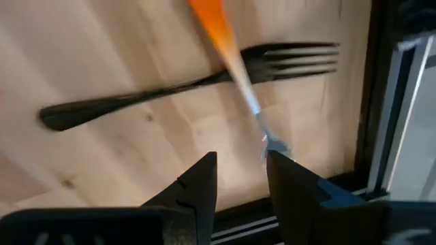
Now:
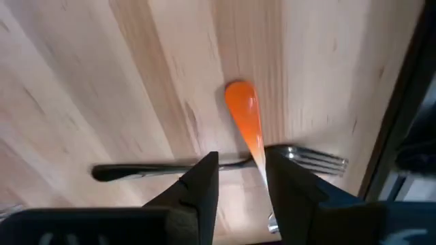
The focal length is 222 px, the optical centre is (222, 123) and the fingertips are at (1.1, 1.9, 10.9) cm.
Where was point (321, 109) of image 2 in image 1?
out of view
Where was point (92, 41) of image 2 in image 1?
out of view
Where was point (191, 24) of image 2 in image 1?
out of view
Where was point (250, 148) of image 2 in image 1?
[225, 56]
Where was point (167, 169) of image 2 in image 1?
[129, 103]
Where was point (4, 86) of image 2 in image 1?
out of view
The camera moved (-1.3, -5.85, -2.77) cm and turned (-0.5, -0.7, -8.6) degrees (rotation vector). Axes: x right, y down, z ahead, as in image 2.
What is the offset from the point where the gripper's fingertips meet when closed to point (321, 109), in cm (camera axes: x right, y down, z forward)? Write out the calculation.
Same point in image 1: out of view, so can't triangulate
Estimated depth ≈ 14.3 cm
Right of the camera = (x - centre x) * depth / focal length = (321 - 222) * 14.3 / 222 = 6.4 cm
Down from the camera = (y - centre y) * depth / focal length = (109 - 123) * 14.3 / 222 = -0.9 cm
Offset = (right, down, depth) - fingertips = (6.4, -0.9, 14.3) - (1.1, 1.9, 10.9) = (5.3, -2.8, 3.4) cm
Between the fingers? no
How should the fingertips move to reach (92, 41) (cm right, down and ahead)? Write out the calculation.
Same point in image 1: out of view, so can't triangulate
Estimated depth ≈ 11.1 cm
Right of the camera = (x - centre x) * depth / focal length = (92 - 222) * 11.1 / 222 = -6.5 cm
Down from the camera = (y - centre y) * depth / focal length = (41 - 123) * 11.1 / 222 = -4.1 cm
Offset = (right, down, depth) - fingertips = (-6.5, -4.1, 11.1) - (1.1, 1.9, 10.9) = (-7.6, -6.0, 0.2) cm
Between the fingers? no
